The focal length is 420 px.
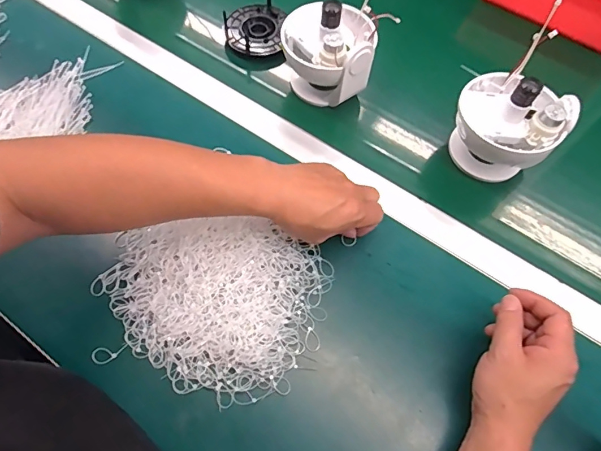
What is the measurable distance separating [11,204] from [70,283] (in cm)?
18.5

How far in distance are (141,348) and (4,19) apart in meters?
0.543

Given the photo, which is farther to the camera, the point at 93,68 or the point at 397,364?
the point at 93,68

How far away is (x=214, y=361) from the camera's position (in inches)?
16.02

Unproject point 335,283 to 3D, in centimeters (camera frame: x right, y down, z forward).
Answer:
(3.8, 6.4, 45.9)

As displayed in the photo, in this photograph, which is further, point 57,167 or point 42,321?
point 42,321

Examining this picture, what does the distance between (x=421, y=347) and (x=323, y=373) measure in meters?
0.102

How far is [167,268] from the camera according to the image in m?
0.429

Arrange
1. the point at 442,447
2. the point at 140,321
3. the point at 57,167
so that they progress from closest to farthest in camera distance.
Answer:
the point at 57,167 → the point at 442,447 → the point at 140,321

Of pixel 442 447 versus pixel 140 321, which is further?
pixel 140 321

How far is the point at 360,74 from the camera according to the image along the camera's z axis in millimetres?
527

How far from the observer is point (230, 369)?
40.7cm

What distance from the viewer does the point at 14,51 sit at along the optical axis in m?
0.581

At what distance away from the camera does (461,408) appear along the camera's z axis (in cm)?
39.4

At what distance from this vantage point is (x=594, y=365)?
17.30 inches

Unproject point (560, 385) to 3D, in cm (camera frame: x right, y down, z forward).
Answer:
(21.1, 13.0, 34.8)

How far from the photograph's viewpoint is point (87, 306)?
0.464 meters

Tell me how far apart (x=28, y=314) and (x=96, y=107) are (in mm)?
283

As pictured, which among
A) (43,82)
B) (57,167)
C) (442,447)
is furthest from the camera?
(43,82)

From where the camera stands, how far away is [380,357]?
1.393 feet

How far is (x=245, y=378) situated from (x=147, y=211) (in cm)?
18.5

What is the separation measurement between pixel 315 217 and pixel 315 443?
0.688ft

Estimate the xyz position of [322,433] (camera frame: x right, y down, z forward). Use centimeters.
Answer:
(2.0, 19.3, 38.9)
